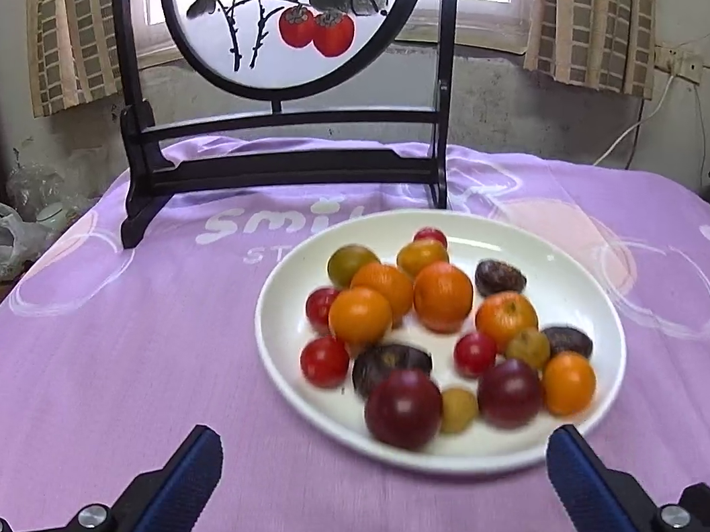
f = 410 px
Laying a cloth over one half of the frame, left or right, which half leaves the part of the white plate at x=563, y=291 uncovered? left
Say the white plate at x=563, y=291 is blown leftward. Does it drift toward the edge or the middle of the image? the middle
